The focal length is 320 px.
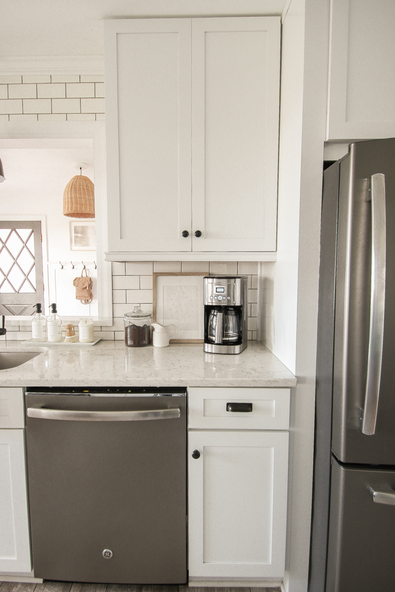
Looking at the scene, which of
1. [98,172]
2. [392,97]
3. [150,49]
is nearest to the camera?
[392,97]

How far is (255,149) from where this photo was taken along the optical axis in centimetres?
149

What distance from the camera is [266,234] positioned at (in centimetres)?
153

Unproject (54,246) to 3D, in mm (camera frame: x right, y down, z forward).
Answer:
(-844, -293, 1844)

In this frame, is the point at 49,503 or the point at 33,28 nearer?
the point at 49,503

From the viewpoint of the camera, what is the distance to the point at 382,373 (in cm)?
102

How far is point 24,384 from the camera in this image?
125cm

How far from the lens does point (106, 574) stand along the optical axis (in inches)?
51.0

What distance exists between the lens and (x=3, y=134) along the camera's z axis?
1847mm

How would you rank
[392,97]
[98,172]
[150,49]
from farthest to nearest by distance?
[98,172] > [150,49] > [392,97]

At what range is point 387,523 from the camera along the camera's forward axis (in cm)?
107

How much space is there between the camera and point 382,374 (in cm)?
102

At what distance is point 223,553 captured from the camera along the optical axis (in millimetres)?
1300

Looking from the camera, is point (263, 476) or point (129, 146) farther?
point (129, 146)

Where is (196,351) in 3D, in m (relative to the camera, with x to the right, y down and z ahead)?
(-0.01, 0.30, 1.70)

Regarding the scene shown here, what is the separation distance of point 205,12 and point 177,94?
0.38 metres

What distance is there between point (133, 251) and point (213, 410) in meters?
0.83

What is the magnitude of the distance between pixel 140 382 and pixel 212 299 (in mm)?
549

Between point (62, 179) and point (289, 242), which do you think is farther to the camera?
point (62, 179)

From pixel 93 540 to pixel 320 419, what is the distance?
105 cm

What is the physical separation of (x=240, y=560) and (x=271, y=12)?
241 centimetres

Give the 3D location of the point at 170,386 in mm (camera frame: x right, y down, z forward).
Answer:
(-108, 360, 1250)

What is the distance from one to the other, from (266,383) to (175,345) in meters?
0.73
